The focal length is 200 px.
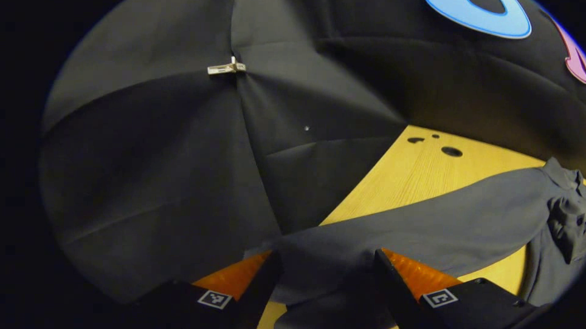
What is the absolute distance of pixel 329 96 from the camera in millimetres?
490

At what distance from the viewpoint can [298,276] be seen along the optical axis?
14.8cm

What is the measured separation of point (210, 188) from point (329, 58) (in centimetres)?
49.9

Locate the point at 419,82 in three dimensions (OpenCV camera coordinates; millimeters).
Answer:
(303, -237, 369)

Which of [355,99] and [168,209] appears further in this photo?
[355,99]

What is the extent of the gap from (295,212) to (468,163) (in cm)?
50.7

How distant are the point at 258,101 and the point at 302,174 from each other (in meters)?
0.26

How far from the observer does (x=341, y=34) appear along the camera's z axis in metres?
0.39

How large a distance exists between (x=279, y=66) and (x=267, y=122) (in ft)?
0.57

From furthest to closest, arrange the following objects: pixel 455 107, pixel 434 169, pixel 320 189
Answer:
1. pixel 320 189
2. pixel 455 107
3. pixel 434 169

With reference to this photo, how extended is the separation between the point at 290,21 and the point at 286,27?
1.01 inches

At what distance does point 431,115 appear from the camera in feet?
1.36

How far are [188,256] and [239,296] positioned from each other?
487mm

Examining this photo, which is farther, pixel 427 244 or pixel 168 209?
pixel 168 209

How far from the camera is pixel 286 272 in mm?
152

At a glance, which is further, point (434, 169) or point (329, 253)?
point (434, 169)

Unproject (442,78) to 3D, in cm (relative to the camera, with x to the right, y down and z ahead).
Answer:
(34.1, -23.9, 31.6)

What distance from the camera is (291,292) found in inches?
5.31

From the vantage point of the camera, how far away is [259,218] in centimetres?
55.9

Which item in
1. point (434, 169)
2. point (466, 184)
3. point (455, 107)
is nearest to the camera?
point (466, 184)

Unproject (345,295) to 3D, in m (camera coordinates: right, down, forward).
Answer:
(0.038, 0.125, 0.123)

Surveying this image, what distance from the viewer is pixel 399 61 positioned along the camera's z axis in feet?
1.18

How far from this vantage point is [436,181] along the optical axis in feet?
0.86
